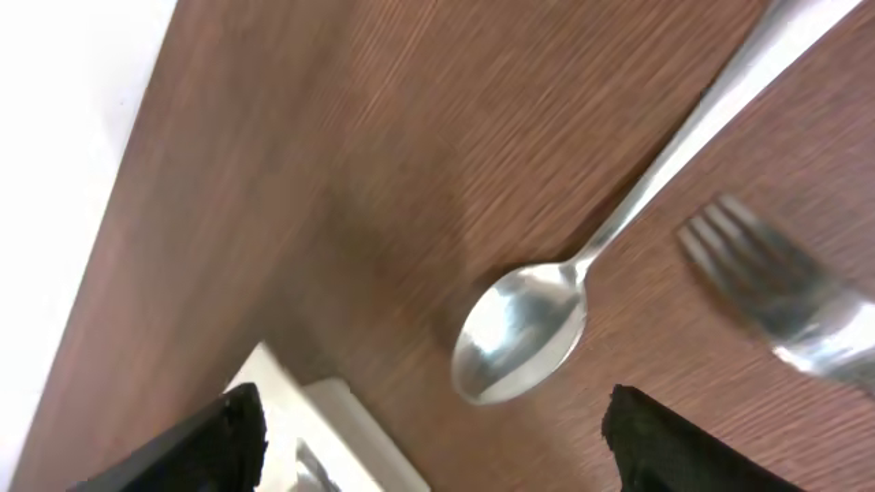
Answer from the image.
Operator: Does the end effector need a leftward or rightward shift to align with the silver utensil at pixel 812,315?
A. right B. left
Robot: A. right
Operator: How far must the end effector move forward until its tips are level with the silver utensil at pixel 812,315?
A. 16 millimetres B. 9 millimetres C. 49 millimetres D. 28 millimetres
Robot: C. 49 millimetres
